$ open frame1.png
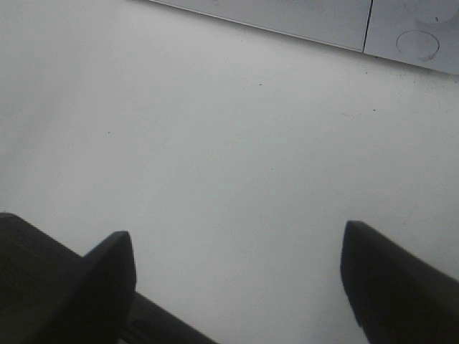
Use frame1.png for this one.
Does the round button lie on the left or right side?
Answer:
right
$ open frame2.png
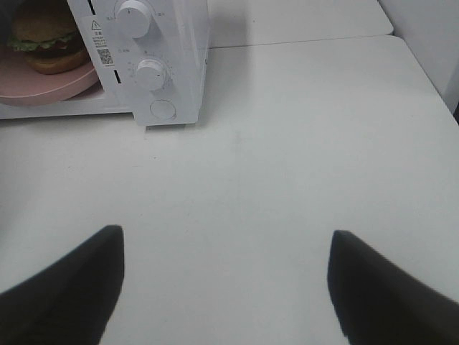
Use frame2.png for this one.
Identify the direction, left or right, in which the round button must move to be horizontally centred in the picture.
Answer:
right
